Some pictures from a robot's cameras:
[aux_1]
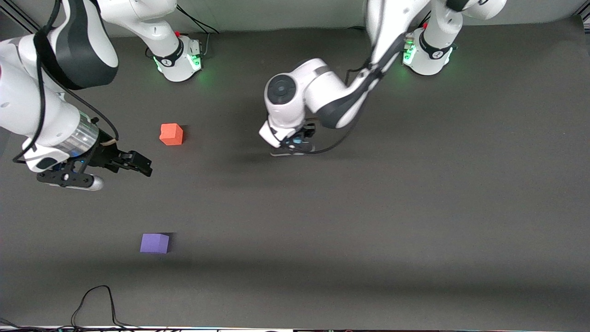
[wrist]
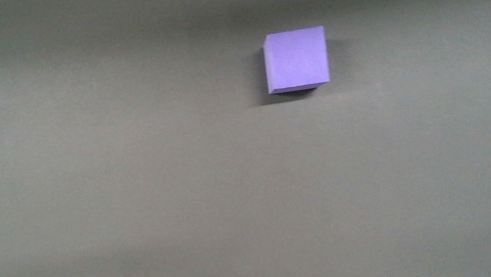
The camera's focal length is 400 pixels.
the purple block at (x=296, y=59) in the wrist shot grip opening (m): 0.068
